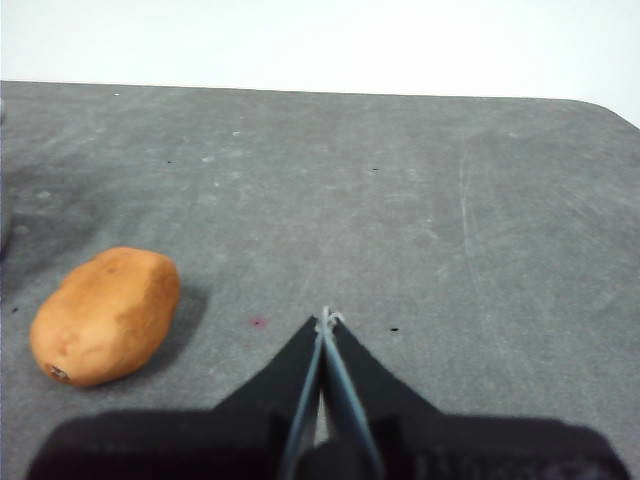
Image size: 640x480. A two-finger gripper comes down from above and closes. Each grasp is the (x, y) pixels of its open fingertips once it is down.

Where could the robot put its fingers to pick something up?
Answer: [[22, 356], [192, 306]]

